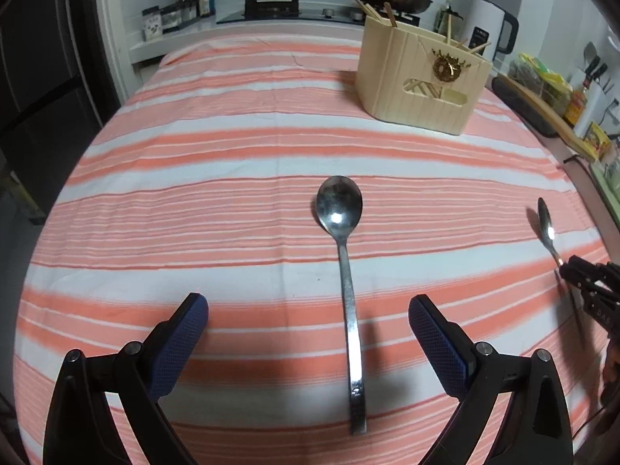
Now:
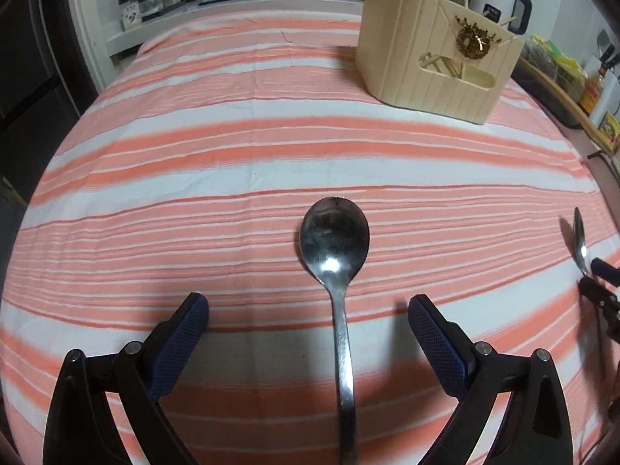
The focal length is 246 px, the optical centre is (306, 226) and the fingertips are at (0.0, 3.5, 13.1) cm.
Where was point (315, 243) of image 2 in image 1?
[326, 203]
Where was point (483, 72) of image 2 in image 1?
[457, 92]
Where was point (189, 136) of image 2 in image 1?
[227, 136]
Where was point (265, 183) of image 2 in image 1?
[289, 171]
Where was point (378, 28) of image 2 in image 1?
[373, 59]
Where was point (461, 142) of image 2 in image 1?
[439, 148]
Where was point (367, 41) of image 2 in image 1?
[365, 69]
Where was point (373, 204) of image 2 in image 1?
[365, 187]
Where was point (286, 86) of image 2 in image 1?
[300, 103]
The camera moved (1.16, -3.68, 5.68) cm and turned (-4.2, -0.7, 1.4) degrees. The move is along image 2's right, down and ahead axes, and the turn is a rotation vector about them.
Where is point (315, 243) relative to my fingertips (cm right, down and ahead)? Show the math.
Same point in image 1: (326, 203)
Lens distortion: small
With the camera's turn undone = (326, 203) rotated by (4.2, 0.7, -1.4) degrees = (328, 184)
Disparity in y = 184 − 243 = -59 px
Pixels from centre = 184 − 226 = -42 px
Depth = (focal length × move down − pixels from centre × move ahead) ÷ disparity = (246 × (-3.68) − (-42) × 5.68) ÷ (-59) = (-905.28 − (-238.56)) ÷ (-59) = -666.72 ÷ (-59) = 11.3 cm
Right of the camera = (x − centre x) × depth ÷ focal length = (315 − 306) × 11.3 ÷ 246 = 0.4 cm
Down from the camera = (y − centre y) × depth ÷ focal length = (243 − 226) × 11.3 ÷ 246 = 0.8 cm
Offset = (right, down, depth) − fingertips = (0.4, 0.8, 11.3) − (0.0, 3.5, 13.1) = (0.4, -2.7, -1.8) cm
Between the fingers? no
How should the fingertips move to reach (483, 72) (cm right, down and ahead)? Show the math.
Same point in image 1: (457, 92)
Lens distortion: too large to triangulate
Depth by eye ≈ 15.9 cm
Right of the camera ≈ 17.6 cm
Down from the camera ≈ -15.2 cm
Offset = (right, down, depth) − fingertips = (17.6, -15.2, 15.9) − (0.0, 3.5, 13.1) = (17.6, -18.7, 2.8) cm
Between the fingers? no
